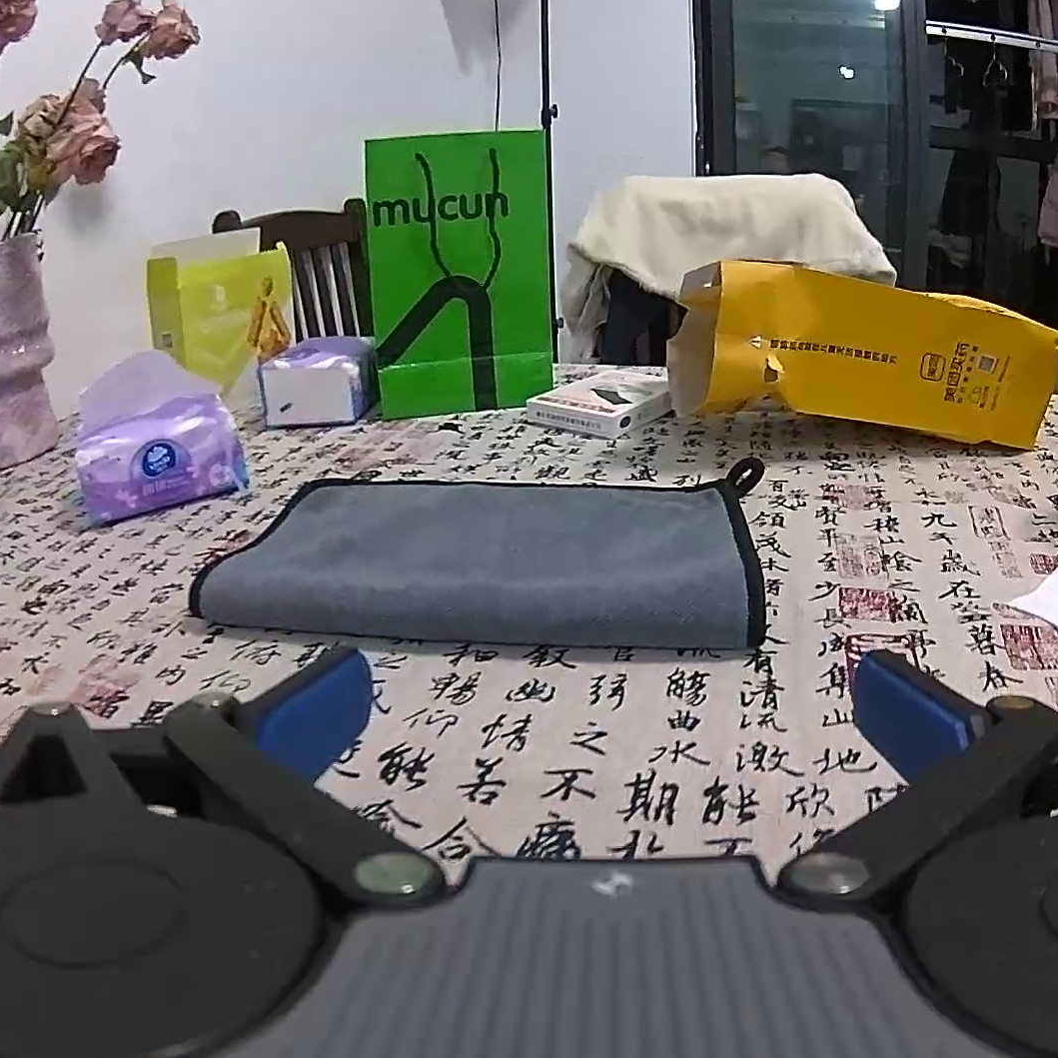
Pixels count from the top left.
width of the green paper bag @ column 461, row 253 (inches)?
About 6.8 inches
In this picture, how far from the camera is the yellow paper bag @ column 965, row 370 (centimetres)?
About 55.9 centimetres
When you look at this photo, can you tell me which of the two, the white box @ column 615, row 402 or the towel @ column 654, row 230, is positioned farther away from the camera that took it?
The towel
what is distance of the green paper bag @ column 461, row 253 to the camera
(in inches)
About 26.3 inches
